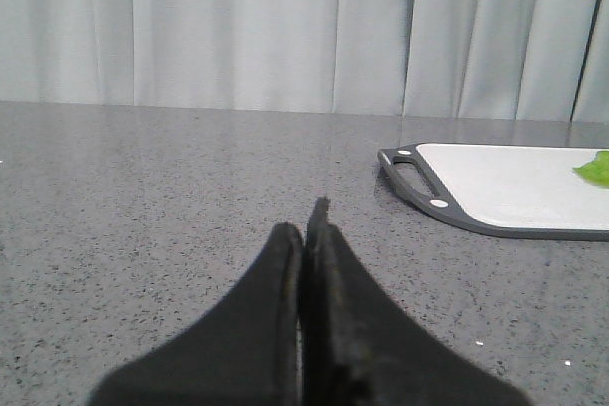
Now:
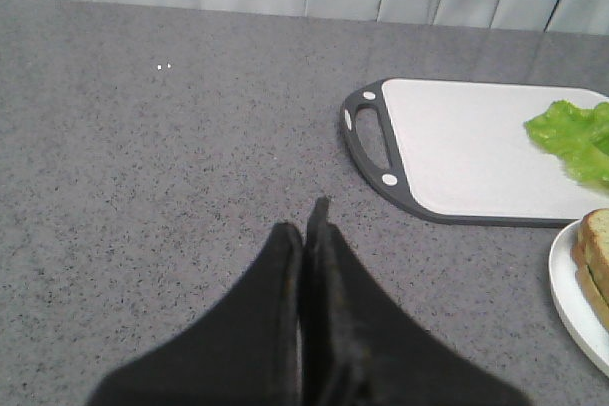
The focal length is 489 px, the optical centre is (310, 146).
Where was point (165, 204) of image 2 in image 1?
[196, 221]
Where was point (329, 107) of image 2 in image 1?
[364, 162]
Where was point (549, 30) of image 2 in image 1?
[575, 120]
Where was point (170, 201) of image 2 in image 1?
[202, 219]
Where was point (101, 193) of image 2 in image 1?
[129, 214]
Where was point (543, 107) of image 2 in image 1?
[589, 158]
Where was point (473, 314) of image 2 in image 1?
[567, 308]
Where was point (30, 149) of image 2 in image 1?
[60, 185]
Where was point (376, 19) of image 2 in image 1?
[401, 114]
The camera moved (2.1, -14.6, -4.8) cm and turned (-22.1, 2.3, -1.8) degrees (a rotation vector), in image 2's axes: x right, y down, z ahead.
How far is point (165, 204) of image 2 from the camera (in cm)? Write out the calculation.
In image 1: (196, 221)
Lens distortion: small
Corrected for the turn = (196, 221) rotated by (22.1, -2.3, 1.8) degrees = (173, 25)
Disparity in y = 25 − 204 = -179 px
Pixels from centre = 25 − 146 = -121 px
Depth = (focal length × move down − pixels from centre × move ahead) / disparity = (489 × (-14.6) − (-121) × (-4.8)) / (-179) = (-7139.4 − 580.8) / (-179) = -7720.2 / (-179) = 43.1 cm
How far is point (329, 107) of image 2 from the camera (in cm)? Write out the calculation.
In image 1: (364, 162)
Lens distortion: small
Corrected for the turn = (364, 162) rotated by (22.1, -2.3, 1.8) degrees = (349, -32)
Disparity in y = -32 − 107 = -139 px
Pixels from centre = -32 − 146 = -178 px
Depth = (focal length × move down − pixels from centre × move ahead) / disparity = (489 × (-14.6) − (-178) × (-4.8)) / (-139) = (-7139.4 − 854.4) / (-139) = -7993.8 / (-139) = 57.5 cm
